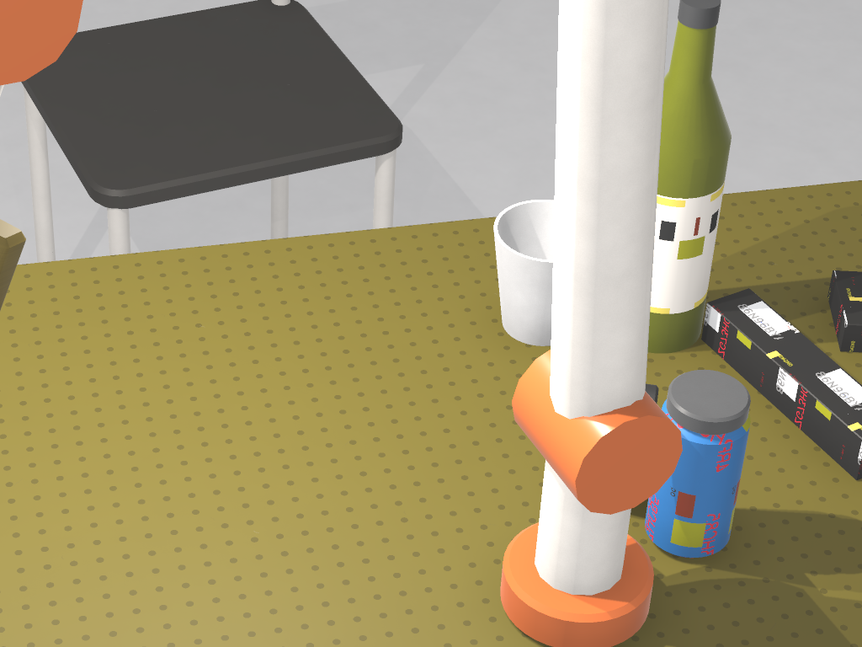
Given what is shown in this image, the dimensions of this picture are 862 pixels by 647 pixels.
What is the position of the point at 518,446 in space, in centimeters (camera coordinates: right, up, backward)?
(6.6, -9.4, -160.7)

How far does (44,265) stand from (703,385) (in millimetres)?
597

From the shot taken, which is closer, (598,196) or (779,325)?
(598,196)

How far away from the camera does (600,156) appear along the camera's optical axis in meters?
1.212

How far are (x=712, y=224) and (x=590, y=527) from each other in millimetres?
350

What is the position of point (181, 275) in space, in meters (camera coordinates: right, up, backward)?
(-0.207, 0.040, -1.761)

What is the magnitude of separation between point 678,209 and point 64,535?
0.523 m

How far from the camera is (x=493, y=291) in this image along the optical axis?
1.764 metres

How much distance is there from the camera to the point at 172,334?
169.7 cm

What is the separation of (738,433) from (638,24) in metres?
0.391

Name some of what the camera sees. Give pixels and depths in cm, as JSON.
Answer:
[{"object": "bottle", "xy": [688, 182], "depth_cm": 160.9}]

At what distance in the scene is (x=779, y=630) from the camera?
146.4 centimetres

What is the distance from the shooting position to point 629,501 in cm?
137.3

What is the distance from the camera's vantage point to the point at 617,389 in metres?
1.325

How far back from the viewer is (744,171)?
12.033 feet

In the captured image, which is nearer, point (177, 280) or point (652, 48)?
point (652, 48)

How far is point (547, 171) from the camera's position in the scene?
363.7 centimetres
